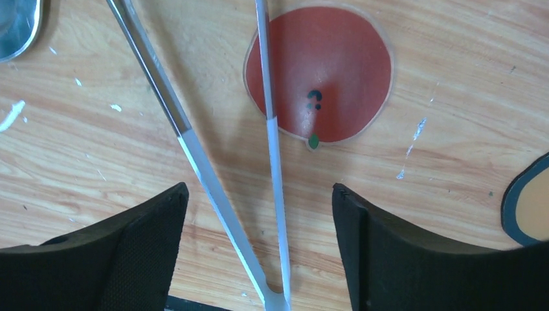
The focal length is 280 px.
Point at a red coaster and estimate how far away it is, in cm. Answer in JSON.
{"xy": [330, 54], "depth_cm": 16.3}
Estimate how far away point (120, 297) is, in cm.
8.3
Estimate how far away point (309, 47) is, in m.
0.162
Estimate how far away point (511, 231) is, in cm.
19.6
